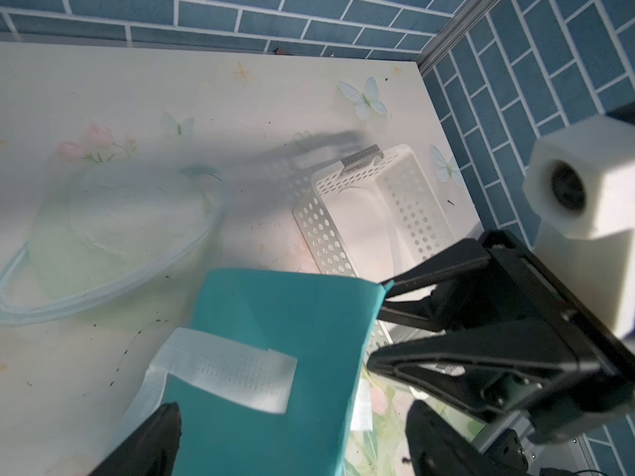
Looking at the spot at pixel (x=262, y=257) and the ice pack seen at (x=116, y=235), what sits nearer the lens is the ice pack seen at (x=116, y=235).
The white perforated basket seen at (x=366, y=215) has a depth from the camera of 19 inches.
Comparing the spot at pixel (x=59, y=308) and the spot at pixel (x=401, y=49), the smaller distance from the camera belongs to the spot at pixel (x=59, y=308).
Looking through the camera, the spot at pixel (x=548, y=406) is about 5 inches away.
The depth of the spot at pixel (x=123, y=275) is 11 inches.
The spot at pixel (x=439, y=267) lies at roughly 7 inches from the camera.
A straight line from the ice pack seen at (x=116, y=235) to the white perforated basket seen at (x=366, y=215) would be 15 inches long.
